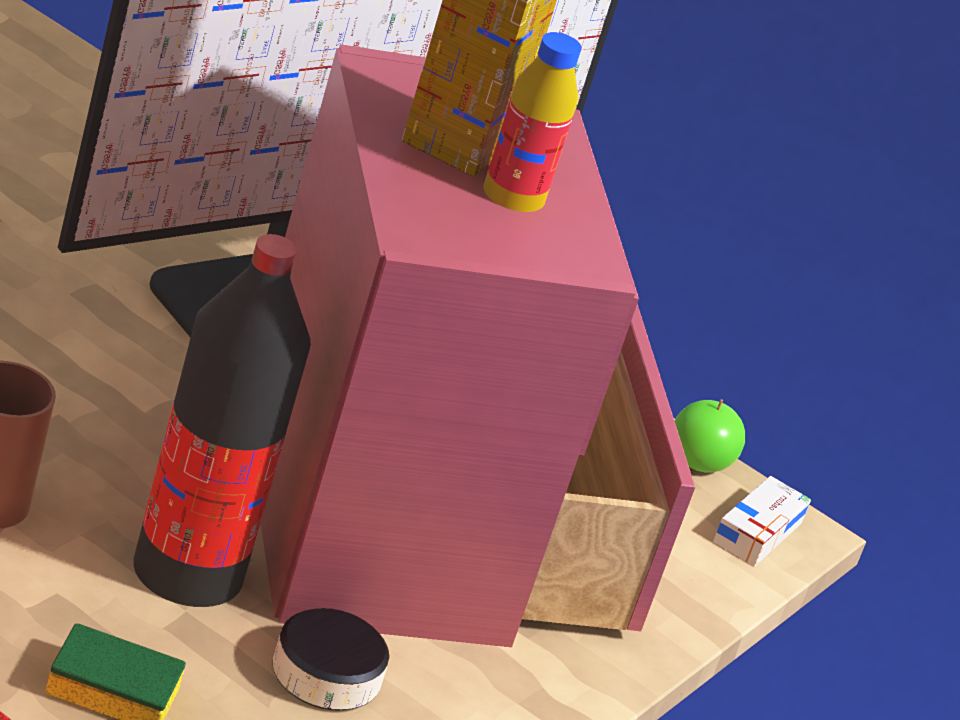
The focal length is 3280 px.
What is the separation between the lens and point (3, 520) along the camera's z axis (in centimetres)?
254.5

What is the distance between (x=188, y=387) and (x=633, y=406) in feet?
1.346

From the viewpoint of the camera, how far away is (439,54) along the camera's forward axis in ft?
8.030

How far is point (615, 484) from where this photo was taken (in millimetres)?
2676

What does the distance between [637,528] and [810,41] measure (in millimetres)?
2916

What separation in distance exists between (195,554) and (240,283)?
230mm

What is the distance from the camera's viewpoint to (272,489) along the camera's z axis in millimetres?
2612

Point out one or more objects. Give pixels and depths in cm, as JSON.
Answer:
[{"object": "bottle", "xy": [225, 434], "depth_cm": 244.0}, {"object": "box", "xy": [761, 521], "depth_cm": 277.4}]

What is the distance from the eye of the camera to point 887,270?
4841 millimetres

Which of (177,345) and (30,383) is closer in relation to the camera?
(30,383)

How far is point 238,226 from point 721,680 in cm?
136.6

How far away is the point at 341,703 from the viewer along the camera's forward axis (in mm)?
2469

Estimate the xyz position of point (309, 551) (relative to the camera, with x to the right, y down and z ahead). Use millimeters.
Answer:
(-130, 146, 2505)

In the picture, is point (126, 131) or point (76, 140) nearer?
point (126, 131)

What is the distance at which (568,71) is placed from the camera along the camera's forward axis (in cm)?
240.4

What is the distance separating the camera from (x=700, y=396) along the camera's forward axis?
443.7 centimetres

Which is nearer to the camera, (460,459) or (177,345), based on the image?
(460,459)

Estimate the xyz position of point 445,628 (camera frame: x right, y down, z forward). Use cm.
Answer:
(-2.7, 21.0, 257.2)
